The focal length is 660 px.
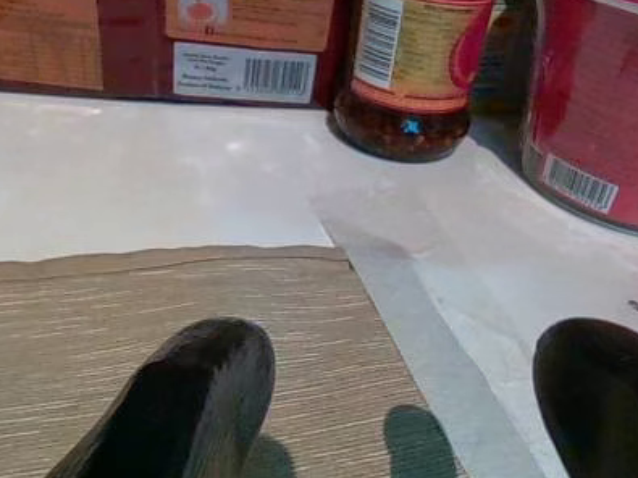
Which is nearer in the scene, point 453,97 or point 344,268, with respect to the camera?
point 344,268

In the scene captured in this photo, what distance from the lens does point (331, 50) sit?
307mm

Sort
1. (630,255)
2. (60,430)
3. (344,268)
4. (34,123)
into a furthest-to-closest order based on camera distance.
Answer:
(34,123)
(630,255)
(344,268)
(60,430)

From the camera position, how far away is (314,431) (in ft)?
0.52

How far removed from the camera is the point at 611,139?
9.73 inches

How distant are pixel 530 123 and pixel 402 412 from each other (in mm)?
165

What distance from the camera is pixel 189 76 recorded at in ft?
1.00

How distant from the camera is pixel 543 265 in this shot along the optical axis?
239 mm

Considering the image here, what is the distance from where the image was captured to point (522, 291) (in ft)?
0.73

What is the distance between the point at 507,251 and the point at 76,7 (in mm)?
202

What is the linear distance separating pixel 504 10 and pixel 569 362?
26.3cm

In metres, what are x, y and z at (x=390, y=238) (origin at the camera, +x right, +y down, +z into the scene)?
(0.026, 0.000, 0.240)

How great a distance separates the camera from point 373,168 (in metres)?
0.29

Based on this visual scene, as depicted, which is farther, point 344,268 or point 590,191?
point 590,191

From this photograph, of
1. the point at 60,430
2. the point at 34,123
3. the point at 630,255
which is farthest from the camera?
the point at 34,123

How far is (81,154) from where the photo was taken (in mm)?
268

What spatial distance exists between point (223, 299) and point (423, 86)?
132 millimetres

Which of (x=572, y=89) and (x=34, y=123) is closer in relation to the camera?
(x=572, y=89)

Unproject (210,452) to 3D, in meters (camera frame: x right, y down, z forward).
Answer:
(-0.012, 0.024, 0.071)

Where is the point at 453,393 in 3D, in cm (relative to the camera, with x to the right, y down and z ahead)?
(3.7, 4.3, 17.6)

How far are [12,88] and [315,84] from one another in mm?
136

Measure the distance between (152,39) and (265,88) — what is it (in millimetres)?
54

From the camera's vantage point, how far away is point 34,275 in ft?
0.65
